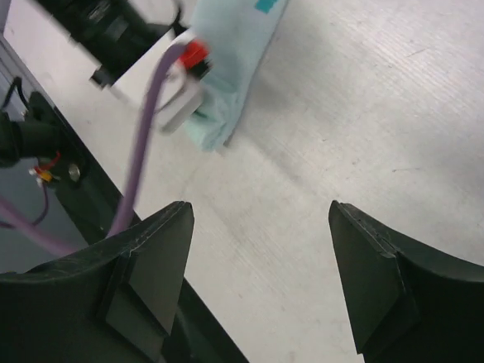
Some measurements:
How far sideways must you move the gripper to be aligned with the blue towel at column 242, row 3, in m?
Left by 0.018 m.
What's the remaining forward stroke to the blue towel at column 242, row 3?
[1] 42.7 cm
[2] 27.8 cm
[2]
